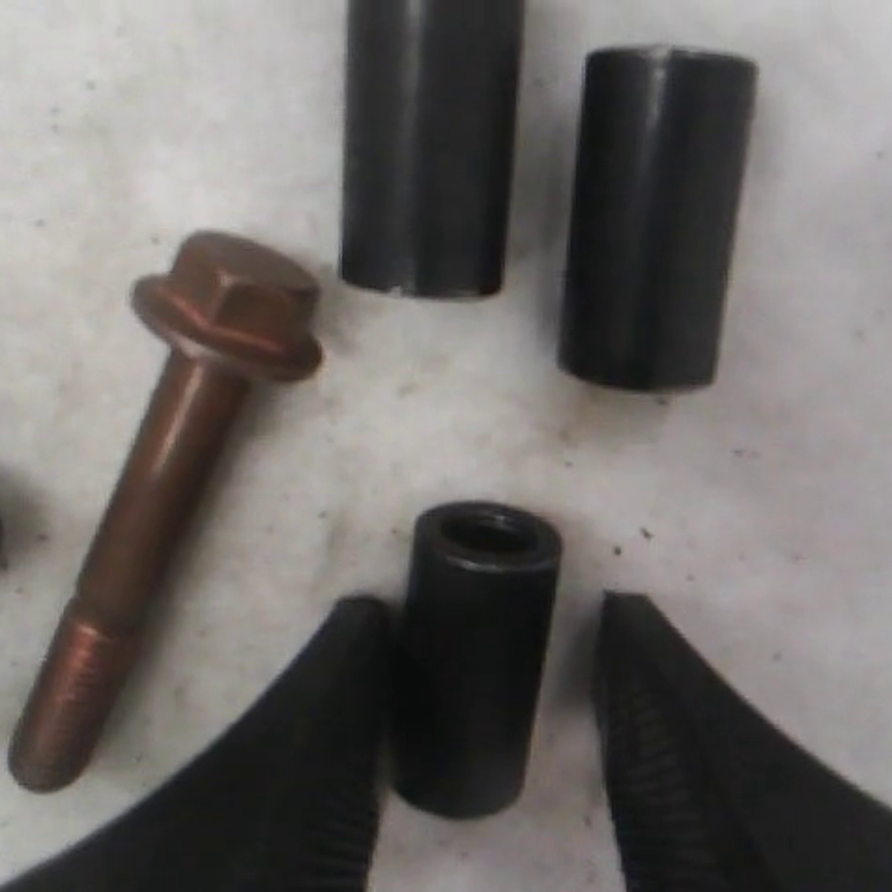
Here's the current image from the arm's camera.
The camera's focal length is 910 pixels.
what is distance of the loose bolt to the camera
Use centimeters. Spell it out.
Answer:
Ten centimetres
Work out how far the loose bolt near (178, 505) is from the black sleeve near (477, 683). Use centimeters. Spell it out.
Answer:
Four centimetres
How far does the camera sit from the black sleeve? Use centimeters. Spell it out.
Answer:
Ten centimetres
